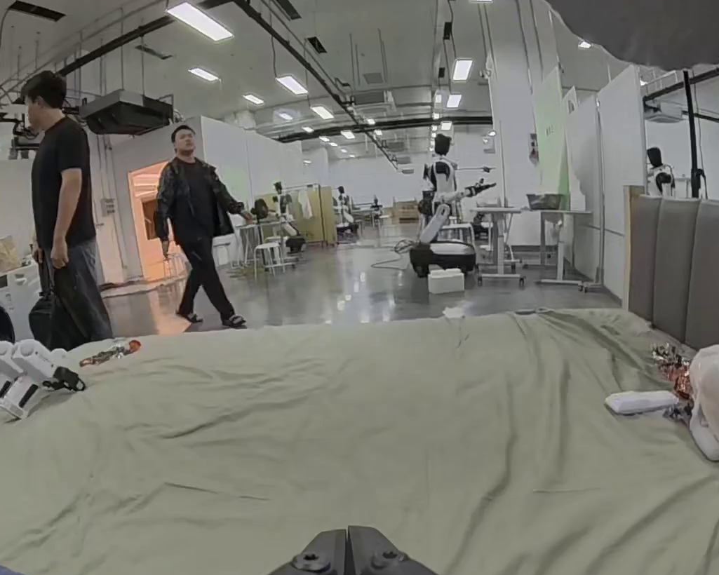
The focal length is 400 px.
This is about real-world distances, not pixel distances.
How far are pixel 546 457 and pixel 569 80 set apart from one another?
7499 mm

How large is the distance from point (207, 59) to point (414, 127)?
4.287 metres

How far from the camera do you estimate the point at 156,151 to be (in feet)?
22.730

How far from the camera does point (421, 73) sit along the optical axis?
7.282m

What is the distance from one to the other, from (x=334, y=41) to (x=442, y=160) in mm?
5051

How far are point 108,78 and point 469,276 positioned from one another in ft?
23.959

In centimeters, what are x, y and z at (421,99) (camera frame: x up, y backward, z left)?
(379.3, -745.3, -122.4)

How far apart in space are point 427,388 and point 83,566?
619 mm

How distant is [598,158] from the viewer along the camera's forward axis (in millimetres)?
3014

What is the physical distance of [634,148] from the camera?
2.262m

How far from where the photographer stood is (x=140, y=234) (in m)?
7.045

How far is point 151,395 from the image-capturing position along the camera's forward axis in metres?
0.781

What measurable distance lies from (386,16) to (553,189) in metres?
5.197

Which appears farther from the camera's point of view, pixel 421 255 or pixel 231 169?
pixel 231 169

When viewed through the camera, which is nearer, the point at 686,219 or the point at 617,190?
the point at 686,219

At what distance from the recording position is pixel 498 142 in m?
5.578

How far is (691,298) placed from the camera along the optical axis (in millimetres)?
721

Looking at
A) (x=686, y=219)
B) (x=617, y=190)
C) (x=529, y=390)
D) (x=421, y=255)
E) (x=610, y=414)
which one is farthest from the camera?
(x=421, y=255)

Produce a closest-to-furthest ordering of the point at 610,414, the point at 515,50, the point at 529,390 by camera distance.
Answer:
the point at 610,414 → the point at 529,390 → the point at 515,50

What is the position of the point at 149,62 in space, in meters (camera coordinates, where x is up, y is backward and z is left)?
(4.542, -6.377, 3.957)

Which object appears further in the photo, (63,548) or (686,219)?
(686,219)

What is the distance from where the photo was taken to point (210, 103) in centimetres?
731.7

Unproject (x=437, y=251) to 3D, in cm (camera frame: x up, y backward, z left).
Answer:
(38.8, -411.7, -80.6)
